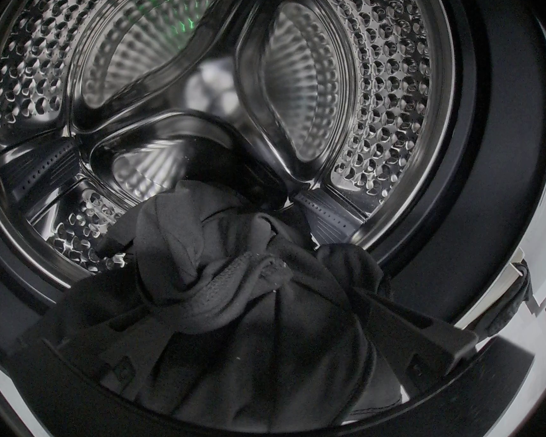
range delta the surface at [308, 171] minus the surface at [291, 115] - 0.08 meters
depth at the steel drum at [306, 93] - 0.24 meters
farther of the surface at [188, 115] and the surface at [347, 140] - the surface at [347, 140]
